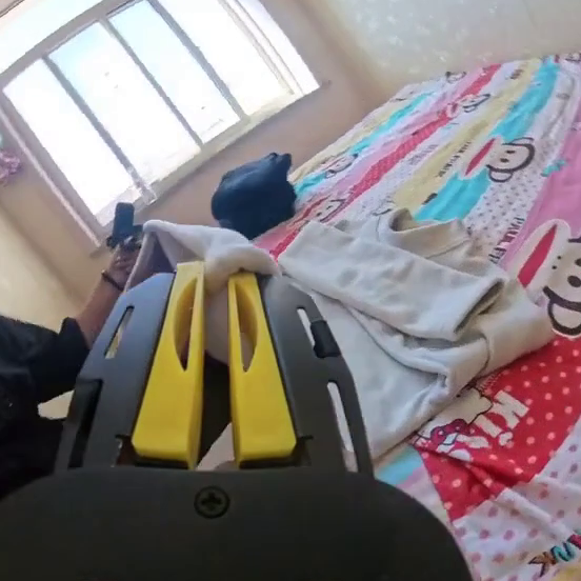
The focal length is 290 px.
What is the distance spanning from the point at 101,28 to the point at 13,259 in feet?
5.392

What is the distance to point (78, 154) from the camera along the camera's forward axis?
138.8 cm

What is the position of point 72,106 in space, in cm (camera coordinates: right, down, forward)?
(-129.9, -117.2, 127.9)

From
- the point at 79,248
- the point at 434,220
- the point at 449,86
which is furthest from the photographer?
the point at 79,248

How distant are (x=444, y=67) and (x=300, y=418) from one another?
76.18 inches

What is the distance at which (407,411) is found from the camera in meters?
0.303

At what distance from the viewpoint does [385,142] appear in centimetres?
104.7

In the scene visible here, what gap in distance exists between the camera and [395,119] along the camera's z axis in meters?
1.218

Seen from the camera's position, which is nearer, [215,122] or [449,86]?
[449,86]

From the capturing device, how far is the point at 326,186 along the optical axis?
3.372 feet

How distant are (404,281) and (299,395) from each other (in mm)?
406

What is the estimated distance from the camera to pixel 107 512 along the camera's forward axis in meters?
0.037

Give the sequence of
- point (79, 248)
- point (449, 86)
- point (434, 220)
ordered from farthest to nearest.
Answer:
point (79, 248) → point (449, 86) → point (434, 220)

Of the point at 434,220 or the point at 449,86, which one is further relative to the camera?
the point at 449,86

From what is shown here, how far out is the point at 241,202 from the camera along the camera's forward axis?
0.968 m

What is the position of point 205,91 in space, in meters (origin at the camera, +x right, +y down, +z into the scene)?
(-0.494, -1.325, 1.638)

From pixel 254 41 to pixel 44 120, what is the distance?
1.538 meters

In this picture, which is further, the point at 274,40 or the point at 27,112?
the point at 274,40

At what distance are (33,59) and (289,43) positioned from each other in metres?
1.753

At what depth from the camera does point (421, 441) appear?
10.54 inches

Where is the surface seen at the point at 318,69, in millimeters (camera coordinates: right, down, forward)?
(273, -1465, 1700)

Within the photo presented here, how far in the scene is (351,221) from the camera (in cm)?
71.2

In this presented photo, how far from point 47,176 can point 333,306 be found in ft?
6.028
